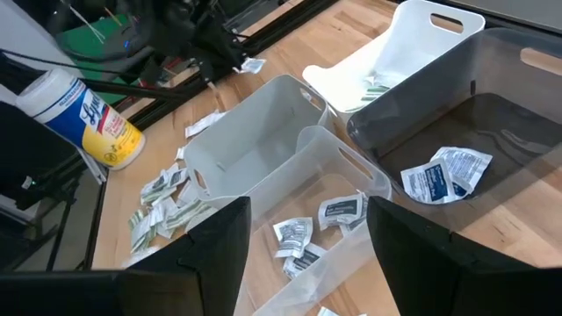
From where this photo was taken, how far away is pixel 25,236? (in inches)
93.4 inches
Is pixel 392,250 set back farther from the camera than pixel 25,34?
no
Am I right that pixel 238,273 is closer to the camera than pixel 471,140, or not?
yes
